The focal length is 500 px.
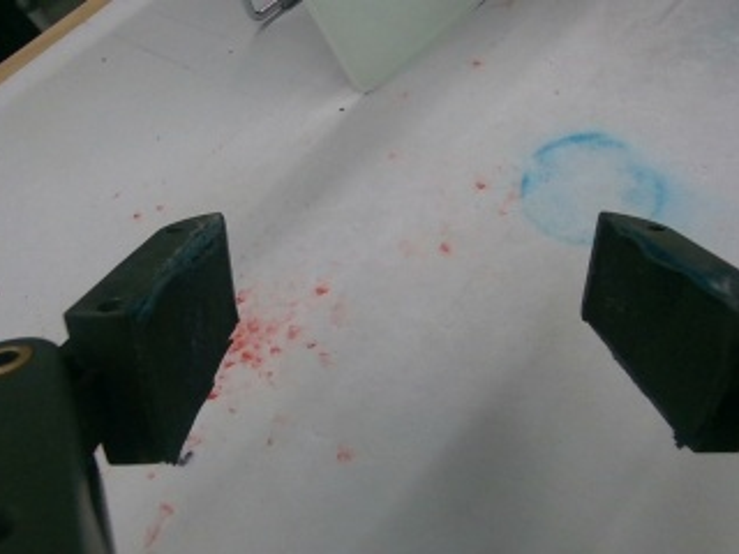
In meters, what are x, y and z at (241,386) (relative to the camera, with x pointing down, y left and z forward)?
(0.036, 0.042, 0.166)

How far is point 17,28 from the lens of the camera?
1271 millimetres

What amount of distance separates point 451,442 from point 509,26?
186 millimetres

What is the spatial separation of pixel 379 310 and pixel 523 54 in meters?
0.13

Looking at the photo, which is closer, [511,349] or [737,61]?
[511,349]

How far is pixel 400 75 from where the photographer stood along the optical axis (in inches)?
8.98

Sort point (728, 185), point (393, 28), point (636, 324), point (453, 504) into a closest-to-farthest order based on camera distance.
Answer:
point (636, 324), point (453, 504), point (728, 185), point (393, 28)

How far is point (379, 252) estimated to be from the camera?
0.583 feet

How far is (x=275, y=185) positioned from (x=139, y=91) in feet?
0.46

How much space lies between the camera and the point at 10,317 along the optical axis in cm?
21.8

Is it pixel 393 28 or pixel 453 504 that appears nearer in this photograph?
pixel 453 504

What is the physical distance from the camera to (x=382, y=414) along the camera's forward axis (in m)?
0.15

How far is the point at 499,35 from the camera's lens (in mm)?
223

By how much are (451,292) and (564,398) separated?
0.05m

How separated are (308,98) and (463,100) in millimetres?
77

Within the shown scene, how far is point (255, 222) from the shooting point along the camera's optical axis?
0.672ft

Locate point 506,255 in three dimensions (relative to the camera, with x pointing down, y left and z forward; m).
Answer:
(-0.007, -0.045, 0.162)

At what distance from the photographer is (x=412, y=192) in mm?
188

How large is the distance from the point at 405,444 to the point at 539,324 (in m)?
0.05

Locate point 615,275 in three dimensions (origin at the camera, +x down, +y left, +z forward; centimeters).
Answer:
(0.0, -4.9, 9.7)

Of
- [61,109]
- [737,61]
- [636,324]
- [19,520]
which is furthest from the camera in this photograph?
[61,109]

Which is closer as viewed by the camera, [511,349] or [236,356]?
[511,349]

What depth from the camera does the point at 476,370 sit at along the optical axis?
145mm
